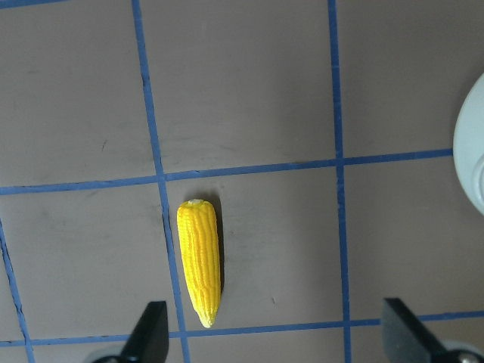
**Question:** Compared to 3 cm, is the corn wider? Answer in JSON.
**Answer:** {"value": true}

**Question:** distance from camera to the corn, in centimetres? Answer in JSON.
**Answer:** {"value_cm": 44}

